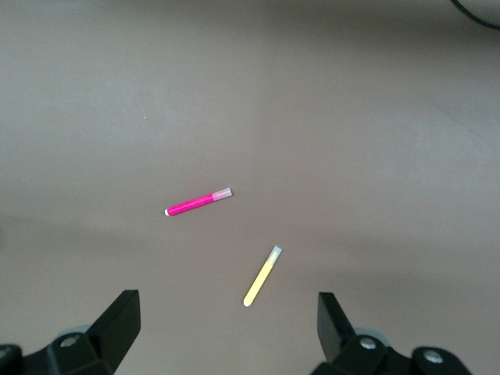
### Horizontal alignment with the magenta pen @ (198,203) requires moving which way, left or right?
Left.

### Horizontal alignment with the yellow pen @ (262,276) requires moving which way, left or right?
Right.

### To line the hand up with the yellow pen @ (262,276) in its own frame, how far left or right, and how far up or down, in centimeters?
Right by 3.4 centimeters / down by 15.8 centimeters.

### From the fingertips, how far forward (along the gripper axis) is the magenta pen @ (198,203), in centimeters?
~41.6 centimeters.

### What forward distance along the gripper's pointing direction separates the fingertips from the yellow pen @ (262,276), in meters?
~0.406 meters.

